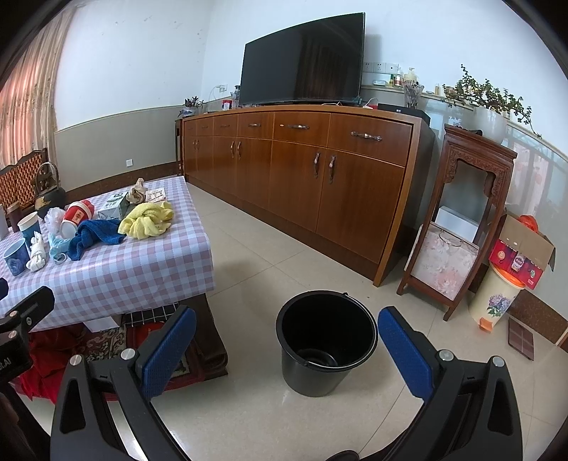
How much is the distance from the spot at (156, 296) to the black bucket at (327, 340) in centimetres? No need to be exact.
Just about 50 cm.
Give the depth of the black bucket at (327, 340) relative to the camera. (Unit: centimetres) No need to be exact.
Estimated at 62 cm.
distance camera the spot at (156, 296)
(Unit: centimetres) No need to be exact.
Close to 32 cm.
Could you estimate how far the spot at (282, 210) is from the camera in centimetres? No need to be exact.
127 cm from the camera.
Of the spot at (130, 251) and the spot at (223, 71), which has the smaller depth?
The spot at (130, 251) is closer to the camera.
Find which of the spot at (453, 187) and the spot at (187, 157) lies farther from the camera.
It would be the spot at (187, 157).
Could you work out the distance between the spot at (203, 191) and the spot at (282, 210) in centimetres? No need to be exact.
Just about 111 cm.
